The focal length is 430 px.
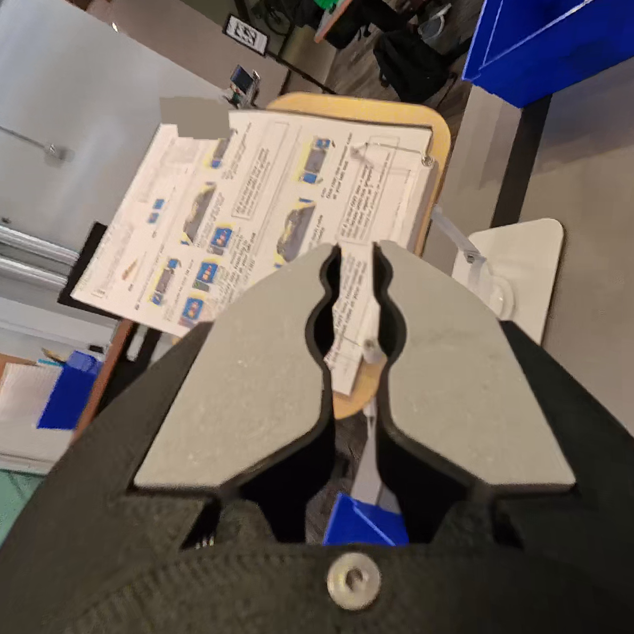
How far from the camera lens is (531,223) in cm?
48.5

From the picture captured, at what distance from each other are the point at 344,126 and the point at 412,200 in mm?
137

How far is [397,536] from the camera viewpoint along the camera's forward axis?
419mm

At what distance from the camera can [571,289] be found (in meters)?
0.416

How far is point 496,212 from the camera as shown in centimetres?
55.1

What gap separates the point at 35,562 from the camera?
6.0cm

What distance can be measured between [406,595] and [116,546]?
0.037 m

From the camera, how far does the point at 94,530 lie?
0.206ft

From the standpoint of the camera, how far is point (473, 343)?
0.282ft

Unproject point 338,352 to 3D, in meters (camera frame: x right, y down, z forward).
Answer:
(0.023, 0.032, 0.411)

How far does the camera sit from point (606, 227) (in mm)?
400

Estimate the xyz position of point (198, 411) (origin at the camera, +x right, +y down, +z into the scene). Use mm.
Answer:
(-20, 16, 77)

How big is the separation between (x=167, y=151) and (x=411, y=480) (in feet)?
2.051

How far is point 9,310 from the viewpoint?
11.263 feet

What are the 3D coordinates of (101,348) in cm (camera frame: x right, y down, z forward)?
(-165.6, 21.9, 357.3)

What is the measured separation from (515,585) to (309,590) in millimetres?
23
